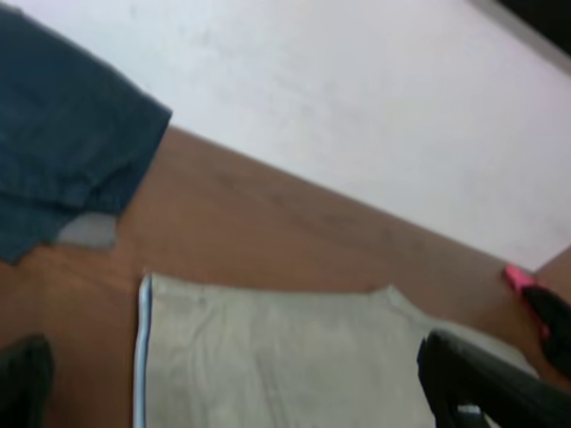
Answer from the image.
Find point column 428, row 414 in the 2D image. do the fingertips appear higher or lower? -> Higher
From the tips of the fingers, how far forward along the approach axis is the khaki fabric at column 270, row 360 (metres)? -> 0.198
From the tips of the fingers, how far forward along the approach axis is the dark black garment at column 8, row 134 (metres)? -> 0.288
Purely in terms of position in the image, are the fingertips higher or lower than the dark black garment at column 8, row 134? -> Lower
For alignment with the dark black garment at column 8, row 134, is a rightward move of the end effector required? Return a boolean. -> False
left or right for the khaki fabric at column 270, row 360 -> right
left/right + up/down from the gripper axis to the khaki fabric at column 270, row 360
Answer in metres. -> 0.032 right, then 0.215 down
